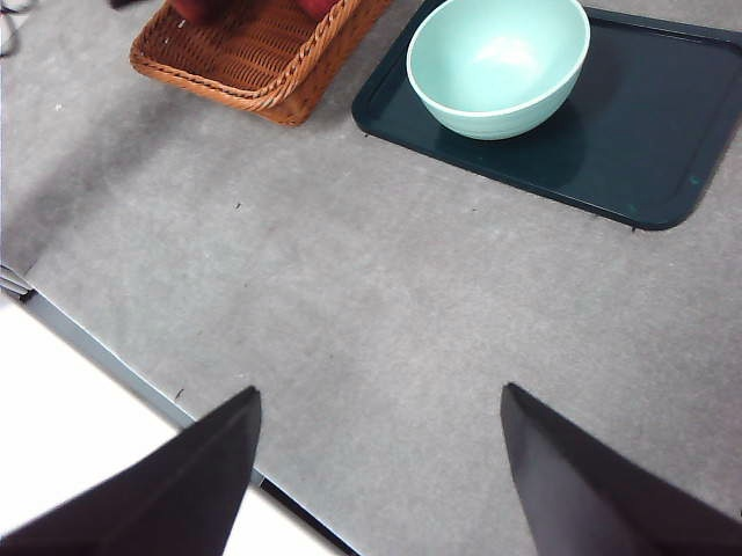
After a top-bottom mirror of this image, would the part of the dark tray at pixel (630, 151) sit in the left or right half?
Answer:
right
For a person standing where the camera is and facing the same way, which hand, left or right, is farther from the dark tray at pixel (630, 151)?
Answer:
left
